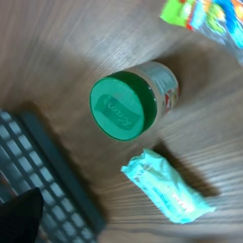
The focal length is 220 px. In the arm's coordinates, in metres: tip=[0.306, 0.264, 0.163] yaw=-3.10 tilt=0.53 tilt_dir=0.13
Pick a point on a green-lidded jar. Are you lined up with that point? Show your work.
Green-lidded jar: pixel (125, 105)
Spot straight below the gripper: (232, 88)
Error right in the picture ≈ -0.077 m
Error up in the picture ≈ -0.005 m
Picture right, in the arm's axes = (cos(yaw), sin(yaw)) = (cos(-3.10), sin(-3.10)) = (-0.999, -0.042)
Picture up, in the arm's axes = (-sin(yaw), cos(yaw)) = (0.042, -0.999)
Move = error right · picture right + error up · picture up = -0.077 · (-0.999, -0.042) + (-0.005) · (0.042, -0.999) = (0.077, 0.008) m
Target = tip + move = (0.306, 0.264) + (0.077, 0.008) = (0.383, 0.272) m
Length of the move = √(0.077² + 0.008²) = 0.077 m
Lined up (within 0.02 m)? 0.077 ≥ 0.02, so no
